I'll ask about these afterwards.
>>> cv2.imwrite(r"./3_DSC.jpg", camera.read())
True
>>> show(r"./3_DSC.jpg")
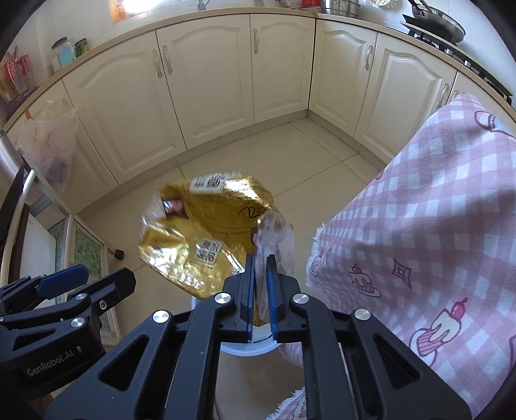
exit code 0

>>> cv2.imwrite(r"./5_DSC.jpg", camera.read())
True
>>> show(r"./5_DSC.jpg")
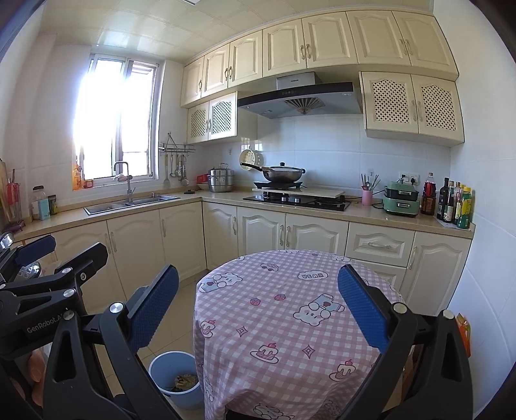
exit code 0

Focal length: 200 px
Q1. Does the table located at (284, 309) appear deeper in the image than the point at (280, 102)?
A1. no

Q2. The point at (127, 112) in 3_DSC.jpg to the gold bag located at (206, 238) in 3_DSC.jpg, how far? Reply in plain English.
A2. Around 86.4 cm, point to point.

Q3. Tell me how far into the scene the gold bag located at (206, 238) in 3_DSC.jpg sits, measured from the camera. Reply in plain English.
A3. Somewhere near 14.5 cm.

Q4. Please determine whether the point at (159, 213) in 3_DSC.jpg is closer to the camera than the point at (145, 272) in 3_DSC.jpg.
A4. yes

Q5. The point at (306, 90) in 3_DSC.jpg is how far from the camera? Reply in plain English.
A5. Depth: 109.8 cm.

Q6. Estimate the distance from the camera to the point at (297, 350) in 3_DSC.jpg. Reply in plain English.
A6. 27.3 cm from the camera.

